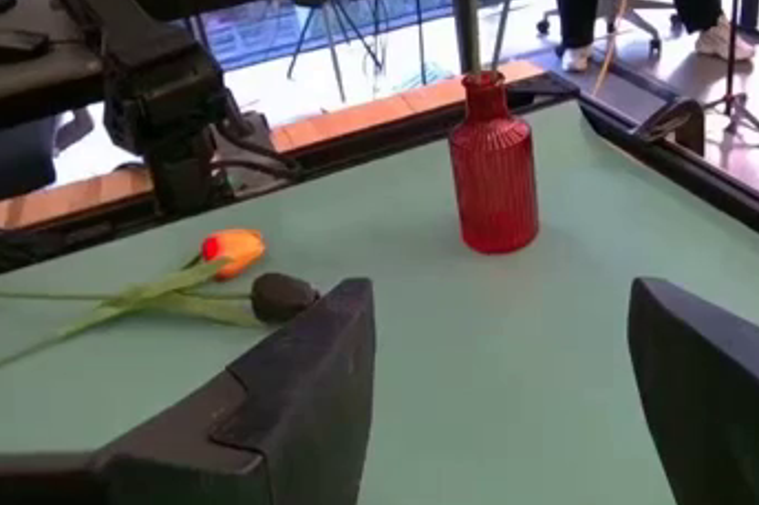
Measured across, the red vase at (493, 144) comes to 0.06 m.
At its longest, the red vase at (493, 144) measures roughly 0.13 m.
